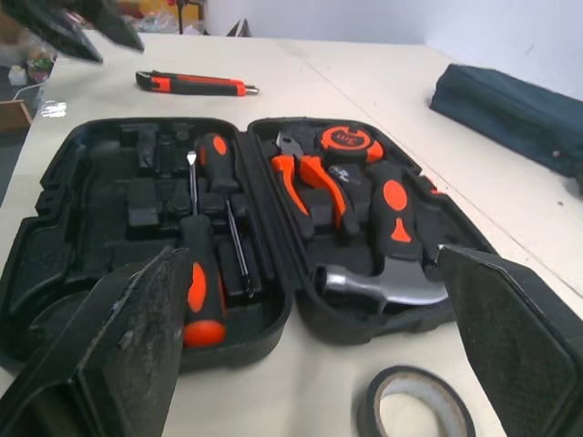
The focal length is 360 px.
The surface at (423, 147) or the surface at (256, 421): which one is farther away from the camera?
the surface at (423, 147)

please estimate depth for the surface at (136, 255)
about 0.218 metres

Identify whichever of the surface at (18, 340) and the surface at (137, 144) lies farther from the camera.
the surface at (137, 144)

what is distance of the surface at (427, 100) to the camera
about 0.562 metres

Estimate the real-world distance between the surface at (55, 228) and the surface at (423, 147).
about 0.379 metres

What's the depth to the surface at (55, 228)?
about 0.214 metres

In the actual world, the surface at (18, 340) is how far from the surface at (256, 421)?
about 0.117 metres

